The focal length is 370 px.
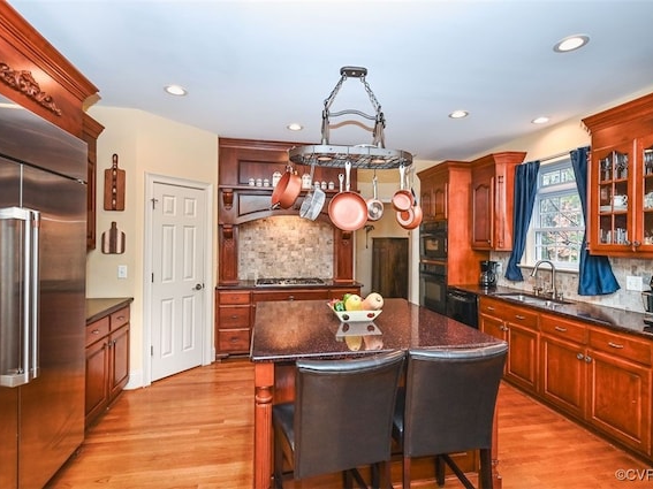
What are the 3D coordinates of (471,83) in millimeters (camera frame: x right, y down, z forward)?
(1080, -1204, 2766)

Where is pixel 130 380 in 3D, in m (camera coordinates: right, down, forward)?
(-1.84, 1.28, 3.41)

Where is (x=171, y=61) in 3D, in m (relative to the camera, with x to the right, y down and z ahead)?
(-1.05, -1.23, 2.45)

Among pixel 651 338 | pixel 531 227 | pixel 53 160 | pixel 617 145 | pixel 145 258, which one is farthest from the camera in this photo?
pixel 531 227

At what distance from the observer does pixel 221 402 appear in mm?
3165

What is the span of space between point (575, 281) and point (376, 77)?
2.67 meters

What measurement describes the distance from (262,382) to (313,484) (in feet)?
2.64

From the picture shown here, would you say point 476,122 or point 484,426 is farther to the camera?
point 476,122

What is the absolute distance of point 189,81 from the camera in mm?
2760

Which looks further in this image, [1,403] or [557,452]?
[557,452]

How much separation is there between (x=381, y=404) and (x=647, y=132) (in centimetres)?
266

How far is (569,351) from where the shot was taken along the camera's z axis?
285 centimetres

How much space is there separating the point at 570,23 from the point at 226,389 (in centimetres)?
370

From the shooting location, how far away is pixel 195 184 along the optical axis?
4.04 meters

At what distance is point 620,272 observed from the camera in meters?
3.10

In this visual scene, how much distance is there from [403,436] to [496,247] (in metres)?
3.08

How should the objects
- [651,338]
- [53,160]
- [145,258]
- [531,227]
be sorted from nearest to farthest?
[53,160] → [651,338] → [145,258] → [531,227]

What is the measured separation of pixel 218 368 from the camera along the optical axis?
13.2ft

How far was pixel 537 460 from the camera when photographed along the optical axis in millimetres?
2375

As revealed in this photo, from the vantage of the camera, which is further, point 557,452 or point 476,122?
point 476,122

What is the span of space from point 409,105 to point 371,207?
116 cm

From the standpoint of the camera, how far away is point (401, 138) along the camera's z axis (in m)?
4.27

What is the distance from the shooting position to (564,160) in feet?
12.1
